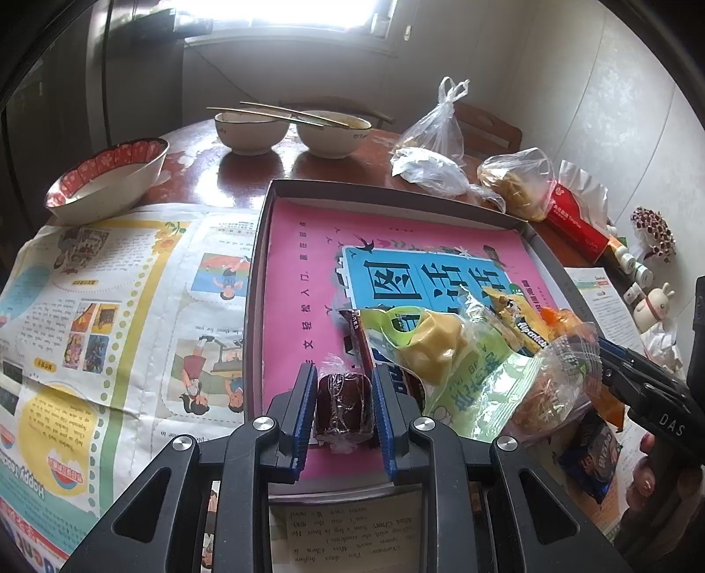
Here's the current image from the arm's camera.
Question: Can you see the pink-lined tray?
Answer: Yes

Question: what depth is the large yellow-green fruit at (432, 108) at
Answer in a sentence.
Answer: No large yellow-green fruit in view, so I can't say.

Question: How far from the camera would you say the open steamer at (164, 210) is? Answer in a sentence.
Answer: I don't see the open steamer anywhere in the frame.

Question: What's the length of the vector from point (497, 434) to the small dark wrapped candy at (343, 408)? Tell me briefly.
Answer: 7.0 centimeters or so.

